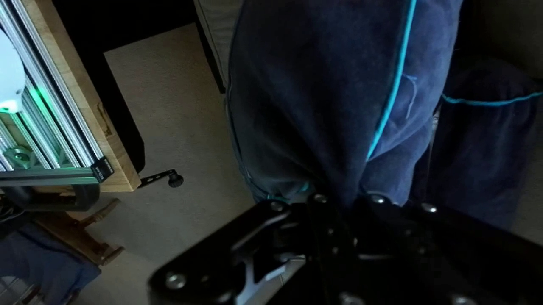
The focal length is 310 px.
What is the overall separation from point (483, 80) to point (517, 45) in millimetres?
79

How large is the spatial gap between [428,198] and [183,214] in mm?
1541

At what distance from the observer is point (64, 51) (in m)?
0.508

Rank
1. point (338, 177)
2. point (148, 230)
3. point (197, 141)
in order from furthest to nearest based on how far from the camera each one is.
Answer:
point (148, 230) → point (197, 141) → point (338, 177)

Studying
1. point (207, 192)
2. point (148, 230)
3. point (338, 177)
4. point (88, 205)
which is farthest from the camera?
point (148, 230)

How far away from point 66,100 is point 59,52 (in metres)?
0.079

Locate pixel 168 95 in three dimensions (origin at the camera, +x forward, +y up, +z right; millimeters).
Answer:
(1386, 262, -469)

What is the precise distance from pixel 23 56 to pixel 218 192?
4.062 feet

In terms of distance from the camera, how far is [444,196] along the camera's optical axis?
51.0 centimetres

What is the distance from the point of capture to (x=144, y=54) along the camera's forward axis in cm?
129.9

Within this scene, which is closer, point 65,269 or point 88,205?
point 88,205

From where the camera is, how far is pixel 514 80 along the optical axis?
0.421m

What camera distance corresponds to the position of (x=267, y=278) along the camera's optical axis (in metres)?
0.116

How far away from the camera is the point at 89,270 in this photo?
166.4 cm

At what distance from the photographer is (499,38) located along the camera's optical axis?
0.455 m

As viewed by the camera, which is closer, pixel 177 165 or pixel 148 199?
pixel 177 165

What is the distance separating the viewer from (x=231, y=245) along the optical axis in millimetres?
98

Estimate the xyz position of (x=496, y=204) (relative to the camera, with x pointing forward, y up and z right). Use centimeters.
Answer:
(49.0, -8.0, 35.1)

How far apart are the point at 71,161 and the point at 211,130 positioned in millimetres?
877

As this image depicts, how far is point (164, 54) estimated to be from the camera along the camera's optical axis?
1.280 meters

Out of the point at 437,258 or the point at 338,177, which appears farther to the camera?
the point at 338,177

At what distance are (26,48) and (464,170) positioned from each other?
69.4 cm

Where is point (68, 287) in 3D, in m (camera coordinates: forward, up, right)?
(1.723, -0.743, -1.136)
